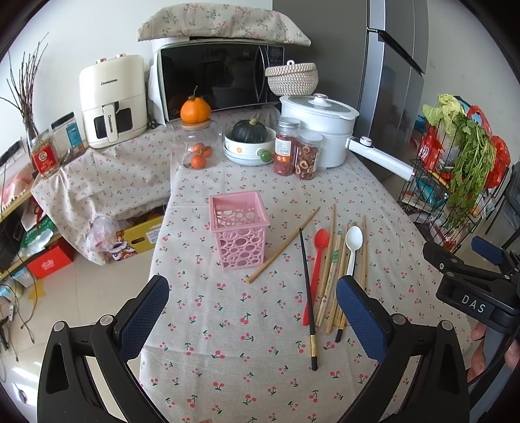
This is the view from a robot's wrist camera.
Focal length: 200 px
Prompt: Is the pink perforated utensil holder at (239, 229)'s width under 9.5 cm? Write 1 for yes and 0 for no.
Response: 1

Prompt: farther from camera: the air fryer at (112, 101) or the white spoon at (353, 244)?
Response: air fryer

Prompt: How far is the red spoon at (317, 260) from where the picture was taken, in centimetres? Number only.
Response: 32.7

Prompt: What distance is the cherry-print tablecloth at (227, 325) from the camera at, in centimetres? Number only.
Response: 25.1

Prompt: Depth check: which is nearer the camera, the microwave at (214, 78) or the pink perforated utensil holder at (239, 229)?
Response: pink perforated utensil holder

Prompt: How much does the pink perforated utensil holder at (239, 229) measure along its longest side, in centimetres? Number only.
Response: 12.1

